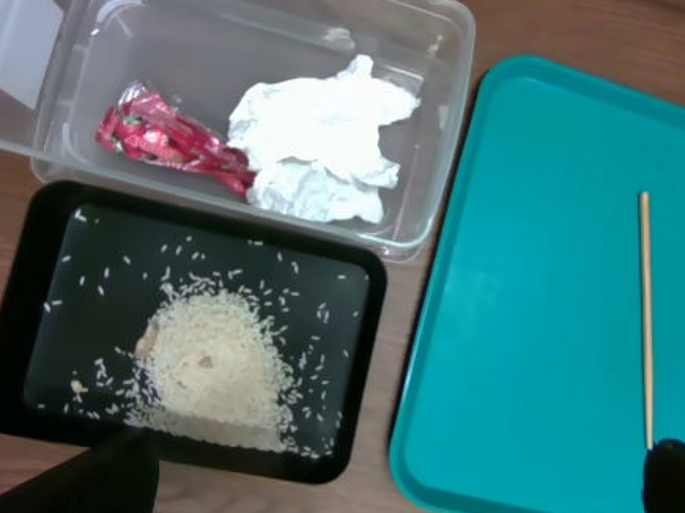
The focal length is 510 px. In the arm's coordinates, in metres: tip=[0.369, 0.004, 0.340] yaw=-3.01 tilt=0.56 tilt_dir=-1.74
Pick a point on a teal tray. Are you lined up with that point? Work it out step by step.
Teal tray: pixel (518, 447)
Going straight down, the gripper lands at: (327, 349)
Error right in the image ≈ 0.172 m
Error up in the image ≈ -0.088 m
Image right, in the arm's axes = (cos(yaw), sin(yaw)) = (cos(-3.01), sin(-3.01)) = (-0.991, -0.131)
Image up, in the arm's axes = (-sin(yaw), cos(yaw)) = (0.131, -0.991)
Move = error right × image right + error up × image up = 0.172 × (-0.991, -0.131) + (-0.088) × (0.131, -0.991) = (-0.182, 0.065) m
Goal = tip + move = (0.369, 0.004) + (-0.182, 0.065) = (0.187, 0.069) m
Distance to move = √((-0.182)² + 0.065²) = 0.193 m
Lined up (within 0.02 m)? 0.193 ≥ 0.02, so no
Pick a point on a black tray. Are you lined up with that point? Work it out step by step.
Black tray: pixel (52, 337)
Going straight down, the gripper lands at: (327, 349)
Error right in the image ≈ -0.215 m
Error up in the image ≈ 0.008 m
Image right, in the arm's axes = (cos(yaw), sin(yaw)) = (cos(-3.01), sin(-3.01)) = (-0.991, -0.131)
Image up, in the arm's axes = (-sin(yaw), cos(yaw)) = (0.131, -0.991)
Move = error right × image right + error up × image up = -0.215 × (-0.991, -0.131) + 0.008 × (0.131, -0.991) = (0.214, 0.020) m
Goal = tip + move = (0.369, 0.004) + (0.214, 0.020) = (0.583, 0.024) m
Distance to move = √(0.214² + 0.020²) = 0.215 m
Lined up (within 0.02 m)? 0.215 ≥ 0.02, so no
